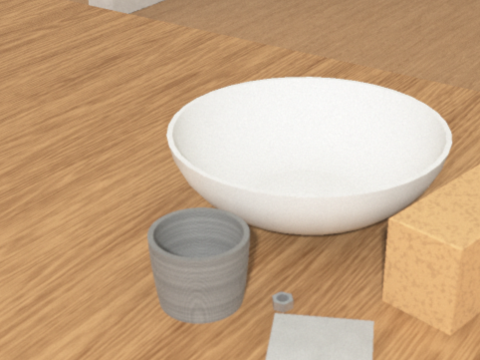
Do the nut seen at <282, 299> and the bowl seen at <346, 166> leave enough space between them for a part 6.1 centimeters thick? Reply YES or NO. NO
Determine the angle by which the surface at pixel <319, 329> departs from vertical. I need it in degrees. 90
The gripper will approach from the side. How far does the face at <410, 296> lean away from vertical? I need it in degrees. 0
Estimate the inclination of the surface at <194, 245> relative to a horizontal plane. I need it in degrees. 84
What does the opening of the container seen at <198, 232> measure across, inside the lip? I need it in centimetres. 4.4
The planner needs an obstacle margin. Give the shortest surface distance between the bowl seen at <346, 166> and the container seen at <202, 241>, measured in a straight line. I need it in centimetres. 1.1
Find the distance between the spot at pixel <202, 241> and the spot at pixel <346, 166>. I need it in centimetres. 14.3
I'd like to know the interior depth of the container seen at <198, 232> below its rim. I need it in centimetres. 3.6
